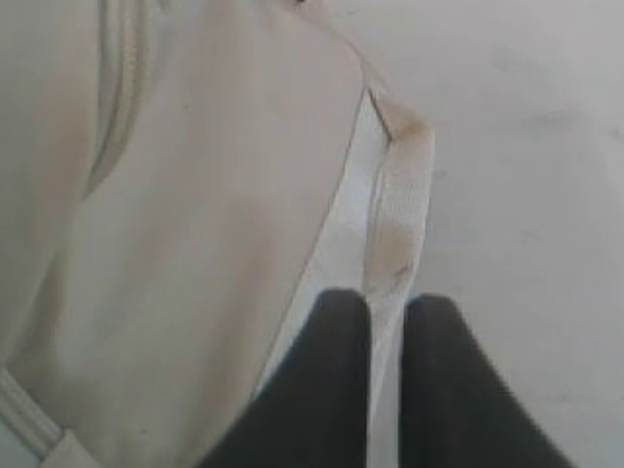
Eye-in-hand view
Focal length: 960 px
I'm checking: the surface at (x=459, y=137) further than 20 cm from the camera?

yes

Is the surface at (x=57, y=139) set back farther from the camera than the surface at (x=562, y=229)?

no

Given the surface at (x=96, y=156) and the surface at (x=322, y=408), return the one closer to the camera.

the surface at (x=322, y=408)

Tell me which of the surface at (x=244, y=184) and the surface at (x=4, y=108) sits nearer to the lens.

the surface at (x=4, y=108)

